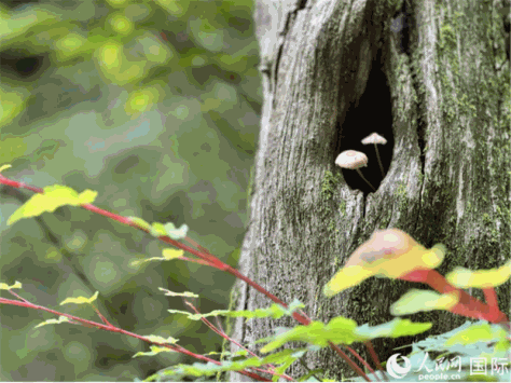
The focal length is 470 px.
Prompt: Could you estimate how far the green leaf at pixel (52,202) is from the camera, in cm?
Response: Around 22.6 centimetres

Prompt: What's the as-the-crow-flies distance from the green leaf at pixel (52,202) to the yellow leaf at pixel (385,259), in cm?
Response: Around 15.9 centimetres

